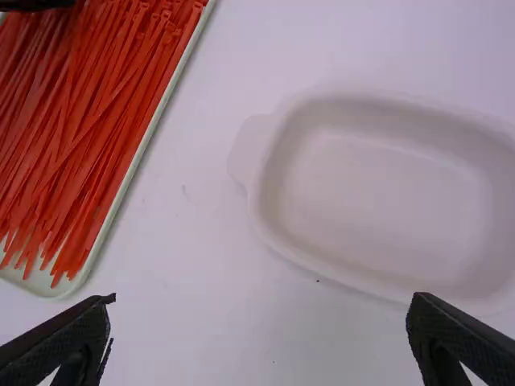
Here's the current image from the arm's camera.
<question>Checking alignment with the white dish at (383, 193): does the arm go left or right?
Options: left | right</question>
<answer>right</answer>
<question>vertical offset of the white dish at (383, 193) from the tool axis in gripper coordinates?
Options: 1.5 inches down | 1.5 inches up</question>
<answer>1.5 inches down</answer>
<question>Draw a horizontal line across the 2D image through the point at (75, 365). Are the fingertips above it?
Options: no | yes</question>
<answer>yes</answer>
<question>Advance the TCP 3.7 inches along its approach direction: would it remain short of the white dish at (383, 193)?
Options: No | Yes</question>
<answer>Yes</answer>
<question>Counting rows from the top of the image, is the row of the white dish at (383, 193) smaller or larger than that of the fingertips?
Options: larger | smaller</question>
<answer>smaller</answer>
